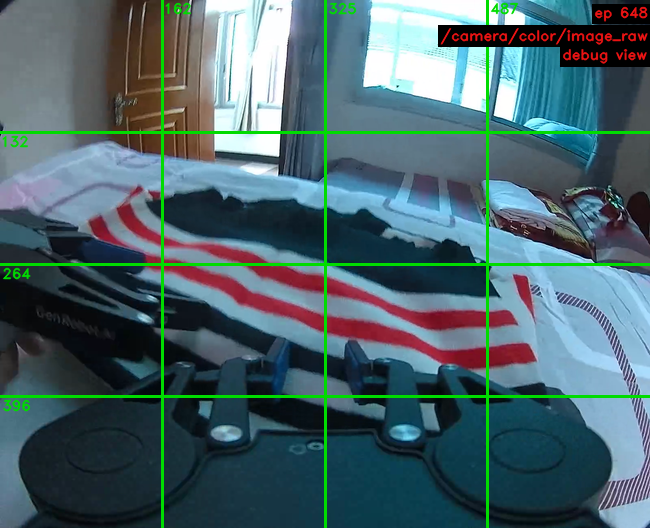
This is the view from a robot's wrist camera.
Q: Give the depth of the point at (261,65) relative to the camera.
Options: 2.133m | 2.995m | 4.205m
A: 2.995m
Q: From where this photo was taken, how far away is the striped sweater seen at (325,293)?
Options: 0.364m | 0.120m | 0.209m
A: 0.209m
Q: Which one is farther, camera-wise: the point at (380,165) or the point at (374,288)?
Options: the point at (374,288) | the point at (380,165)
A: the point at (380,165)
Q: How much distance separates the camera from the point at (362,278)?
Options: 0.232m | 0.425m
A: 0.232m
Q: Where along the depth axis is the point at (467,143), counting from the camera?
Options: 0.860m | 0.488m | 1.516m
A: 1.516m
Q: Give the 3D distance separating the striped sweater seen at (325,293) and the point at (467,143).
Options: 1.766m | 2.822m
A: 1.766m
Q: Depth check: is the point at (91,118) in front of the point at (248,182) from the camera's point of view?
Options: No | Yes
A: No
